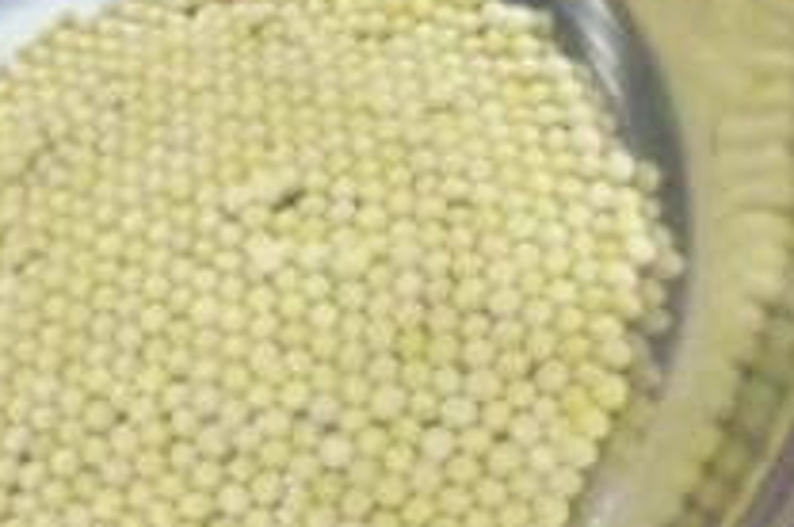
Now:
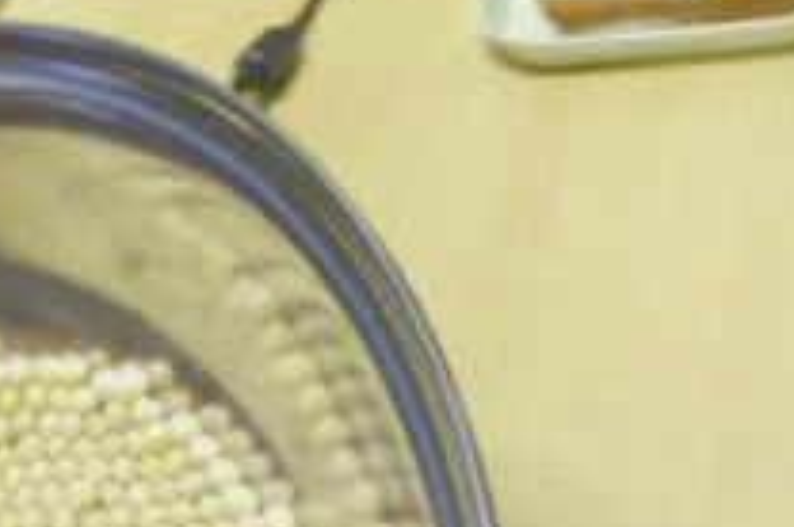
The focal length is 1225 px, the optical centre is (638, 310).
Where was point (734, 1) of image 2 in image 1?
out of view
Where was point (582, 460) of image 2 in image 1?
hidden
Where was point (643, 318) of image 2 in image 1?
out of view
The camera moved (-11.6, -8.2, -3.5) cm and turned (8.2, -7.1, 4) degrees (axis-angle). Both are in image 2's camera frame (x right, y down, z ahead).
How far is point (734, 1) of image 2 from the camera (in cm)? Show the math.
Same point in image 1: out of view, so can't triangulate
Depth: about 45.8 cm
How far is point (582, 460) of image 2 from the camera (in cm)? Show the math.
Same point in image 1: hidden, so can't triangulate
Depth: about 35.8 cm
